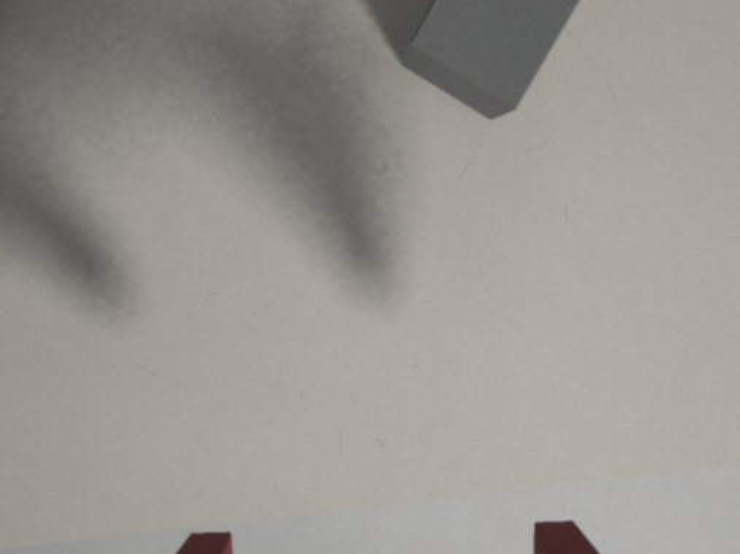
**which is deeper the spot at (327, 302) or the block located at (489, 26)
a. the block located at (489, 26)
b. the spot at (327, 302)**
b

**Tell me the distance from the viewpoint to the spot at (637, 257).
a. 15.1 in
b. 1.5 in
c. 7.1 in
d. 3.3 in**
c

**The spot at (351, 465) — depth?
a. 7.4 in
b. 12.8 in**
a

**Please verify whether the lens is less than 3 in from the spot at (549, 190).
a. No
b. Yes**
a

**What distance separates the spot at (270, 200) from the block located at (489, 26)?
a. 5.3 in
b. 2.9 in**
b

